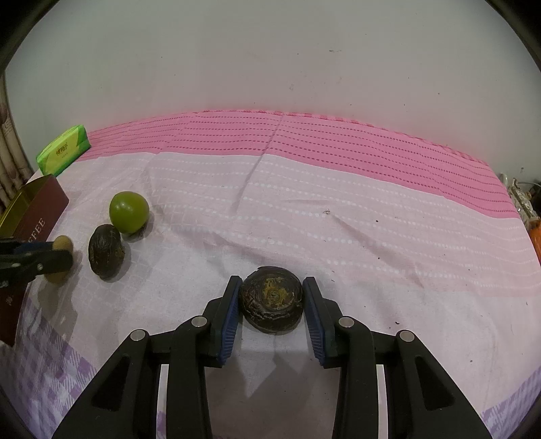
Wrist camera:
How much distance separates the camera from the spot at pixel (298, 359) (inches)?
Approximately 3.8 inches.

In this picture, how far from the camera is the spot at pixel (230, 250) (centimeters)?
The spot at pixel (230, 250) sits about 13.9 centimeters away.

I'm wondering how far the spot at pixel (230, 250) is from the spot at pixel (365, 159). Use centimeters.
Around 18.8 centimeters, point to point.

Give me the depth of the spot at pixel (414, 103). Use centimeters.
Somewhere near 23.8 centimeters.

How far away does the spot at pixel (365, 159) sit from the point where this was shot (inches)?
8.7 inches.

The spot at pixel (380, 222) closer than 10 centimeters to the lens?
no

